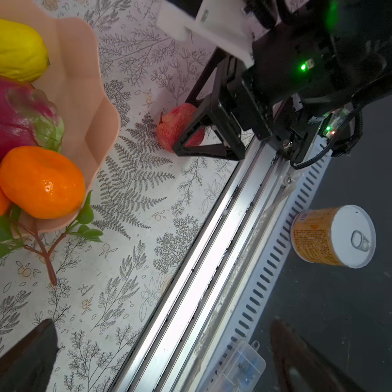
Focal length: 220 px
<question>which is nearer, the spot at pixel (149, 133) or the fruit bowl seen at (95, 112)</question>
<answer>The fruit bowl seen at (95, 112)</answer>
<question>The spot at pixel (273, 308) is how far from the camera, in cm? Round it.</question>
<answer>About 32 centimeters</answer>
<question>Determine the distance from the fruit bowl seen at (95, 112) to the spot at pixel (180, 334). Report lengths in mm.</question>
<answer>About 264 millimeters</answer>
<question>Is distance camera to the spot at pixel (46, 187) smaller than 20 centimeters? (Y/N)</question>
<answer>Y</answer>
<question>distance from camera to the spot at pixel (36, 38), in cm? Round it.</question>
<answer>About 20 centimeters</answer>
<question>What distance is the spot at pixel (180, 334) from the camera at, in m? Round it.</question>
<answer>About 0.27 meters</answer>
